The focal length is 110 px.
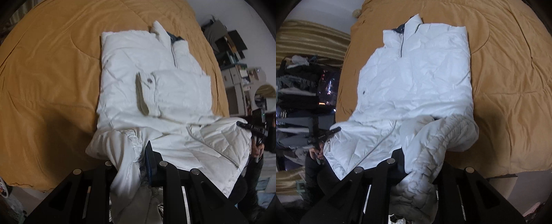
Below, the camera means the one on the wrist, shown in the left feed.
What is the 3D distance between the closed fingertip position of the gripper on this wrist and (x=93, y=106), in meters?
0.144

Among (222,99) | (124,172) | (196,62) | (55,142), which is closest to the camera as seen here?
(124,172)

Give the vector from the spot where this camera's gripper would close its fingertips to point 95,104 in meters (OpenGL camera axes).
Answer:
(-0.090, 0.060, -0.095)

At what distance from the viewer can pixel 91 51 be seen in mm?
249

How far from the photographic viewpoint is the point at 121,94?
0.218 meters

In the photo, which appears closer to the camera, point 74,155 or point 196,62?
point 74,155

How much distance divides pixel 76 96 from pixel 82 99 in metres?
0.018

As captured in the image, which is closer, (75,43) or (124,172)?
(124,172)

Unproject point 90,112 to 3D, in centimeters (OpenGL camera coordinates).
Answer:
(-10.2, 0.6, -22.1)

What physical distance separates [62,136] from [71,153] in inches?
1.64

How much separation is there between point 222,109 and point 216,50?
63.37 inches

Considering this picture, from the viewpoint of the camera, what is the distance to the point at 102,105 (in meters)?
0.198

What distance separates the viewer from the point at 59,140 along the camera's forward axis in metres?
0.185

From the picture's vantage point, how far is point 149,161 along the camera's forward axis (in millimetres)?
82

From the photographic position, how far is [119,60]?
0.232 meters

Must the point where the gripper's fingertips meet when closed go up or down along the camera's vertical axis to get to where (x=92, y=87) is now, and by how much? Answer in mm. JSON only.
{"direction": "up", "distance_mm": 101}

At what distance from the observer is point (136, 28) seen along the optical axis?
0.339m

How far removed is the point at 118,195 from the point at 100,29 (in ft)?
1.421

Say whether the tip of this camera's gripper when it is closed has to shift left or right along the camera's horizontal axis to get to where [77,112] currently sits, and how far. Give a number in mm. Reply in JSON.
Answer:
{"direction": "left", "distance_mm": 129}

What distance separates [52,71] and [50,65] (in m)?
0.021

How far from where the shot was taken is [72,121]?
7.99 inches

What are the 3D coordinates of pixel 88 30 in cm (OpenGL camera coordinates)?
(-15.9, 28.3, -24.5)

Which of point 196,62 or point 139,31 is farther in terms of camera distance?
point 196,62

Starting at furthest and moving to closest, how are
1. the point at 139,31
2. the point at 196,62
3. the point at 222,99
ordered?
the point at 222,99
the point at 196,62
the point at 139,31

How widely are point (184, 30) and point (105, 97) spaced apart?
0.827 m

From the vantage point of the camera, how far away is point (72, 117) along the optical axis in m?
0.205

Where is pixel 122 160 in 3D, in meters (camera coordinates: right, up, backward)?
(-0.011, -0.038, -0.082)
